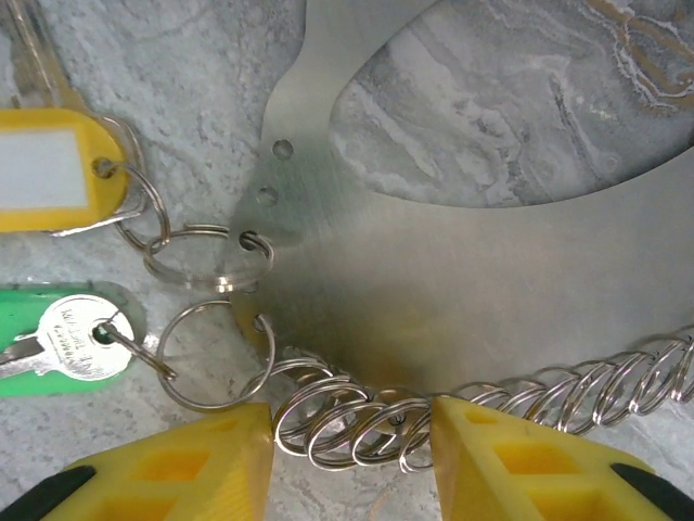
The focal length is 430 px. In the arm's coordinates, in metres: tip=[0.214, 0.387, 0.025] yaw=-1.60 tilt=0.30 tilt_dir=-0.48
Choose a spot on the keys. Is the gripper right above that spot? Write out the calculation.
Keys: at (65, 338)
Where the gripper would land: (348, 404)
Offset right in the picture ≈ -0.059 m
Offset up in the picture ≈ 0.022 m
Picture right, in the arm's axes = (cos(yaw), sin(yaw)) = (cos(-1.60), sin(-1.60)) = (-0.029, -1.000)
Picture up, in the arm's axes = (-sin(yaw), cos(yaw)) = (1.000, -0.029)
Move = offset right * picture right + offset up * picture up = -0.059 * (-0.029, -1.000) + 0.022 * (1.000, -0.029) = (0.024, 0.058) m
Goal = tip + move = (0.214, 0.387) + (0.024, 0.058) = (0.238, 0.445) m
Distance to move = sqrt(0.024^2 + 0.058^2) = 0.063 m
Lined up (within 0.02 m)? 0.063 >= 0.02, so no
